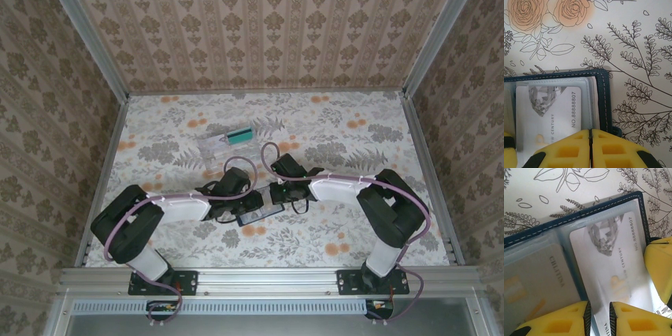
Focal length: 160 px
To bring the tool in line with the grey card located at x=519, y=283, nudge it left.
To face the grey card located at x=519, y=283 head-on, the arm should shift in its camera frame up.
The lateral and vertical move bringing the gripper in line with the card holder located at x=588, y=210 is one centimetre to the left and five centimetres up.
